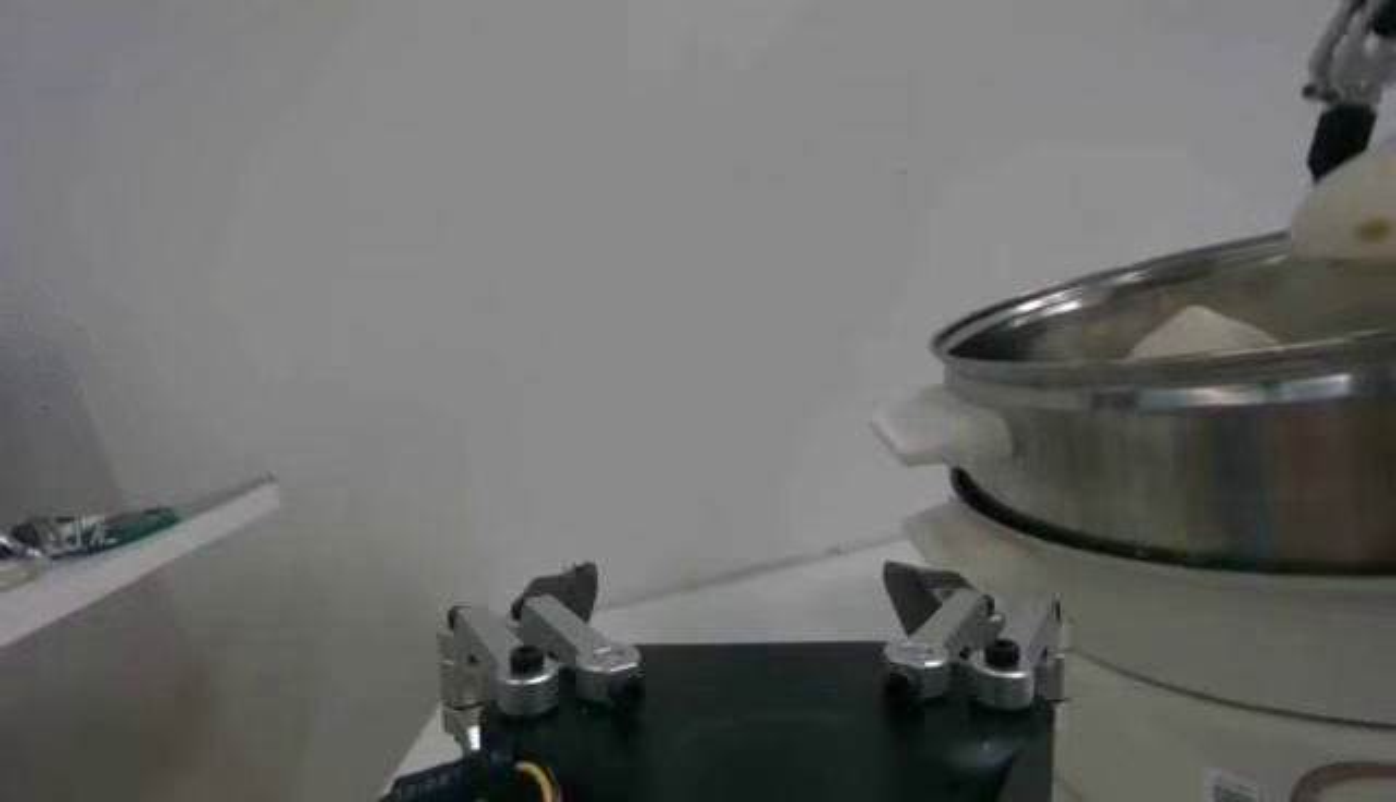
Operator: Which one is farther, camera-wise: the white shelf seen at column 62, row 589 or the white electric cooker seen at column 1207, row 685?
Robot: the white shelf
